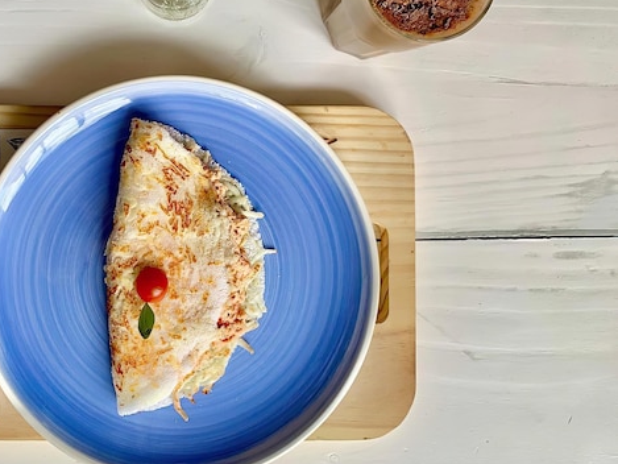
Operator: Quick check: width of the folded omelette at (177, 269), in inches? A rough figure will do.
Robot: 4 in
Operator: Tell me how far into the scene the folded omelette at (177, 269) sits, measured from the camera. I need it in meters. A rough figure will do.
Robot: 0.83 m
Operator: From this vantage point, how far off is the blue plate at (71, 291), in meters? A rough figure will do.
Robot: 0.84 m
